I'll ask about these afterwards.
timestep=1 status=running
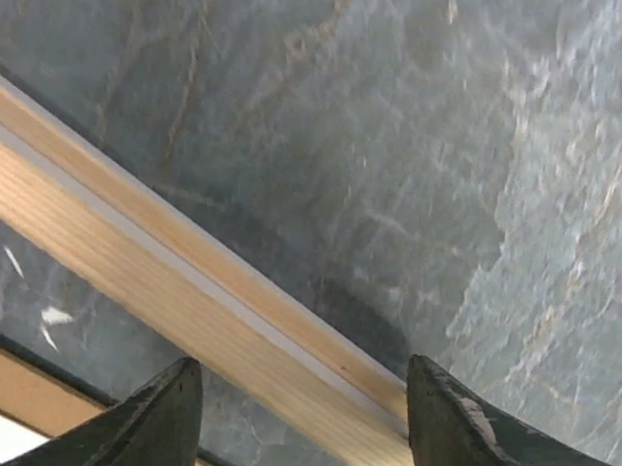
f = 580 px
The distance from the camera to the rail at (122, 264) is 130 mm.
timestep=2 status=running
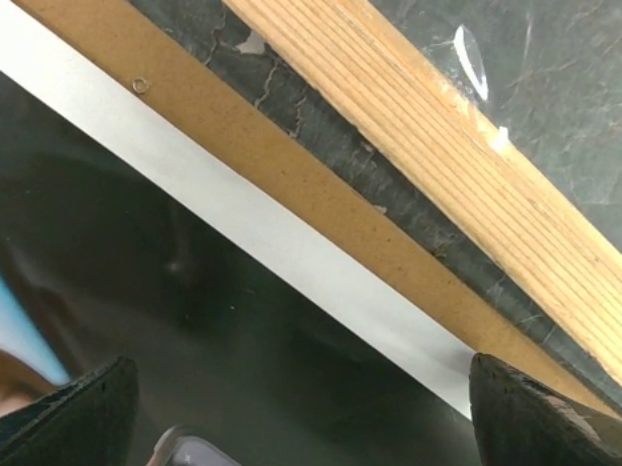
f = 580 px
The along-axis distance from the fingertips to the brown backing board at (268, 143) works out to 40 mm.
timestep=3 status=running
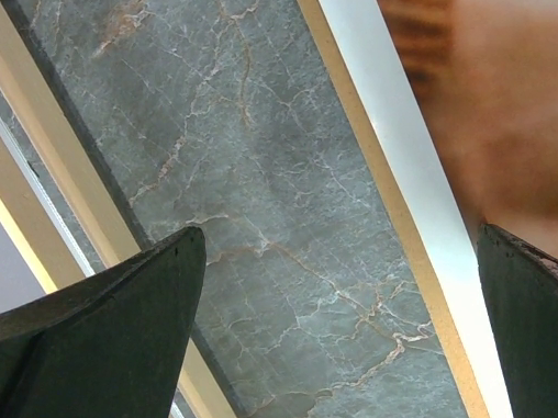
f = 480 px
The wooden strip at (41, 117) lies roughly 141 mm from the fingertips.
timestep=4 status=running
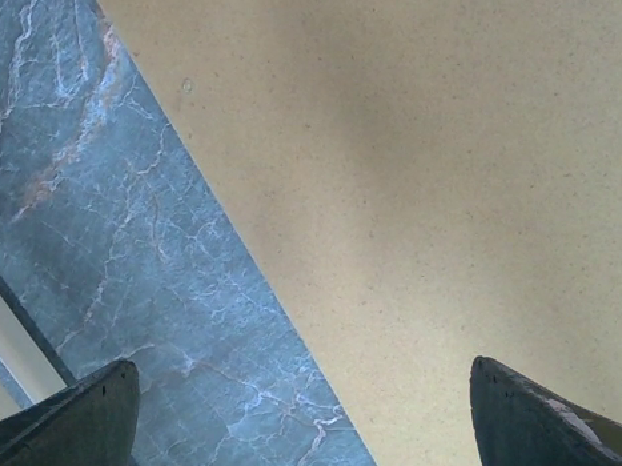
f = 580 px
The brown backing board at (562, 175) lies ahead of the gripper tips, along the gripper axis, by 73 mm.
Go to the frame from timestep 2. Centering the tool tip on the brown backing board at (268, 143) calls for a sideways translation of 8 mm left.
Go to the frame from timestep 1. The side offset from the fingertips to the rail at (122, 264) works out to 40 mm left.
